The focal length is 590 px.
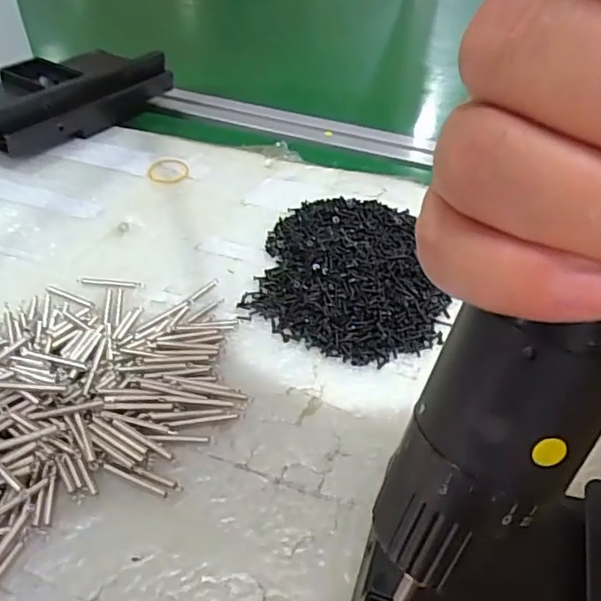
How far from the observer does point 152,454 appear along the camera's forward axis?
0.248 m

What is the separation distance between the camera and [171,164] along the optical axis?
1.412 ft

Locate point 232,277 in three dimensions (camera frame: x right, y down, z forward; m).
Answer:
(-0.039, -0.014, 0.341)

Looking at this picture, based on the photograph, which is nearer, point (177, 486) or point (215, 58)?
point (177, 486)

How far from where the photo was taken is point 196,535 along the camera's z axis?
22.6cm

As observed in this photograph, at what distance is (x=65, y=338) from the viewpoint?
29.3 centimetres

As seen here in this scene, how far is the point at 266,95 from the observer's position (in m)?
1.235

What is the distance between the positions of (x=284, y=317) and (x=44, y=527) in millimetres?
148

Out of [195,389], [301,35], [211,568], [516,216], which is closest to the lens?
[516,216]

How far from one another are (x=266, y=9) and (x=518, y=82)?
1115mm

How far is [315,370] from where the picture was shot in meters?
0.290

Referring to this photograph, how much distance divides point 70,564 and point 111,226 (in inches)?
8.60

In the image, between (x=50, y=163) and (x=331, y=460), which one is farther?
(x=50, y=163)

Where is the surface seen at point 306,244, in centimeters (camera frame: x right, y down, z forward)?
(0.3, -3.3, 34.5)

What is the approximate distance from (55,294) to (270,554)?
190 millimetres

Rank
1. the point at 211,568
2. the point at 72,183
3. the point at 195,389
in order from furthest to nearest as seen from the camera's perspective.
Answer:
the point at 72,183 > the point at 195,389 > the point at 211,568

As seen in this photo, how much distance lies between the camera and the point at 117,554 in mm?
220

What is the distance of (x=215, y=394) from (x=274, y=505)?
60mm

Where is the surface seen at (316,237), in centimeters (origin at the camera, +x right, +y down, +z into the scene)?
(1.0, -3.7, 34.6)

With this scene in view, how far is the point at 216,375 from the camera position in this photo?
0.283 m

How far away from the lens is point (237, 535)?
227 millimetres

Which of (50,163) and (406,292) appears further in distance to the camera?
(50,163)

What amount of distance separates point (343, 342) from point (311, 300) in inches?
1.19
